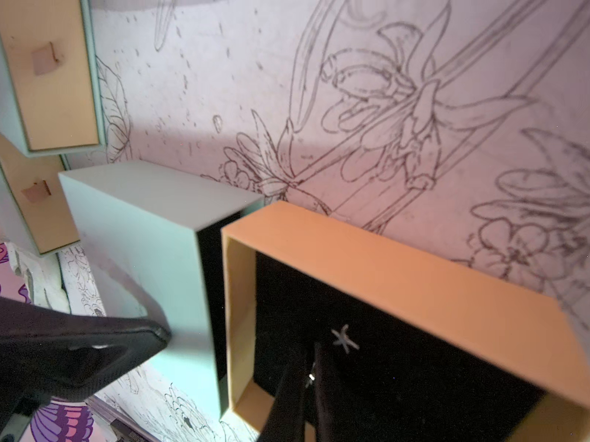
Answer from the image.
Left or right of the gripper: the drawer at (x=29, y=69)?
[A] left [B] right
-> A
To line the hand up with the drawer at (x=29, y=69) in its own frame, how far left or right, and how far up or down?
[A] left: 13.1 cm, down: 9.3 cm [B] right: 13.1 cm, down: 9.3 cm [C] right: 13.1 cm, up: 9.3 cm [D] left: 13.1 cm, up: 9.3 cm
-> D
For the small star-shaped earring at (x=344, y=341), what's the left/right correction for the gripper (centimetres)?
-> right: 1.1 cm
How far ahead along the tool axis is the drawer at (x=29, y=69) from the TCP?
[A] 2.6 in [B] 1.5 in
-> A
